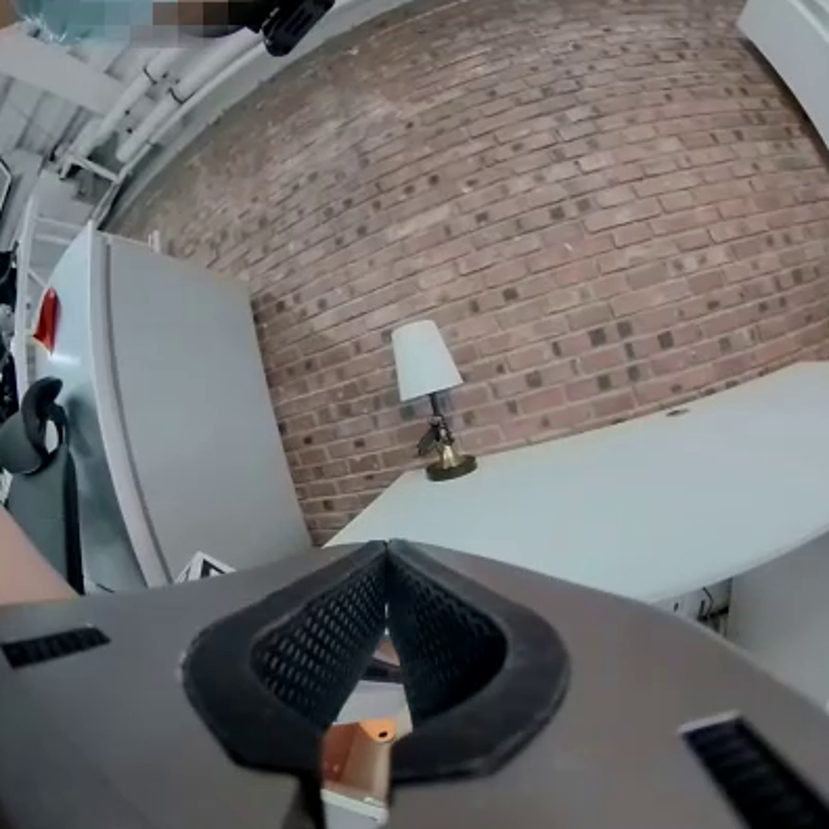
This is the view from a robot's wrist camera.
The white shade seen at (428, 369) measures 13 centimeters across.
